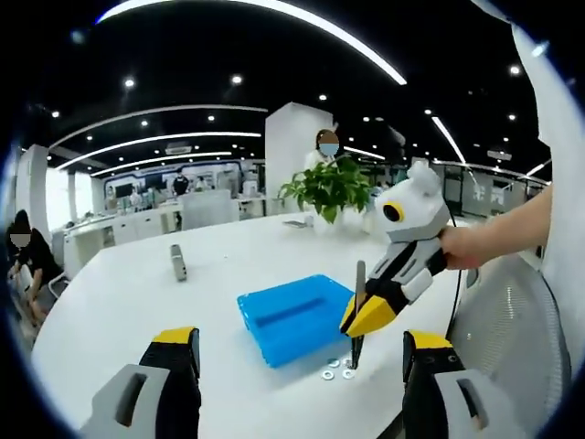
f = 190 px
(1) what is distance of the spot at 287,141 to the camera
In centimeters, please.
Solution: 281.7 cm, roughly.
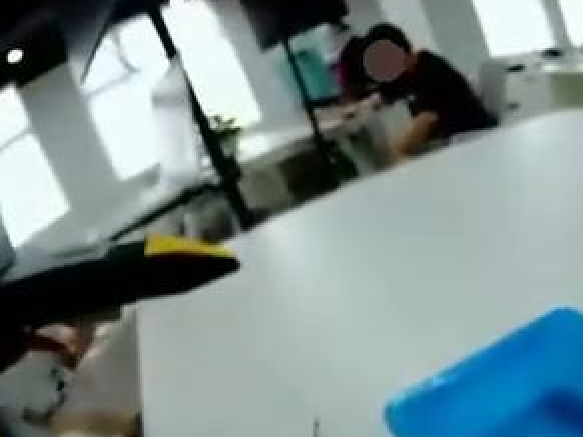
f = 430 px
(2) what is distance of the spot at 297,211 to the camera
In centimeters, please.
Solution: 79.1 cm, roughly.
